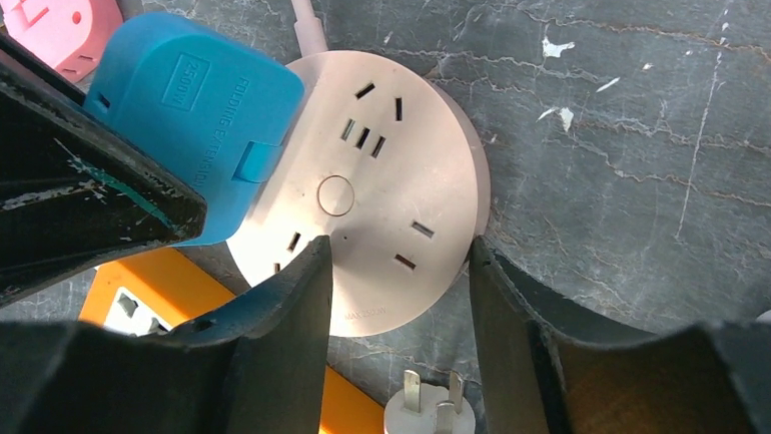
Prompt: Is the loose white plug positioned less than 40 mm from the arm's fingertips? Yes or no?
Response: No

